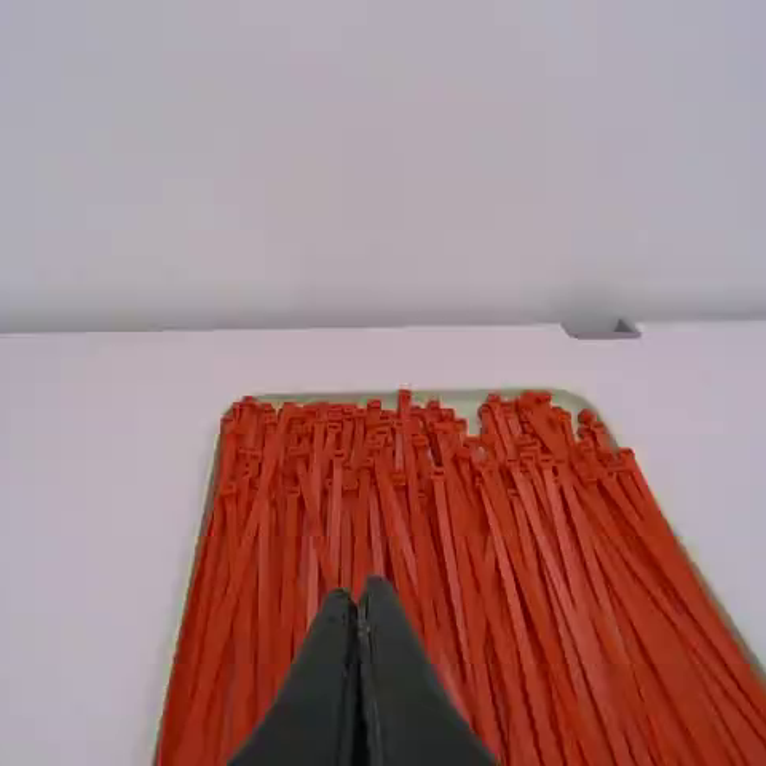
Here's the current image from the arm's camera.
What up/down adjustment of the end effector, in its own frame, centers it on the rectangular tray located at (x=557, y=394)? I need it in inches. It's 5.3 inches down.
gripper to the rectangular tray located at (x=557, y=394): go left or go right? Right, no doubt.
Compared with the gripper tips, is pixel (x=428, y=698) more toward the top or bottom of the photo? Pixel (x=428, y=698) is nearer the bottom of the photo than the gripper tips.
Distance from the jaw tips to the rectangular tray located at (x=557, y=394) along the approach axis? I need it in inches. 13.4 inches from the fingertips.
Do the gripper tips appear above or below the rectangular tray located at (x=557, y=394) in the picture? The gripper tips appear below the rectangular tray located at (x=557, y=394) in the picture.
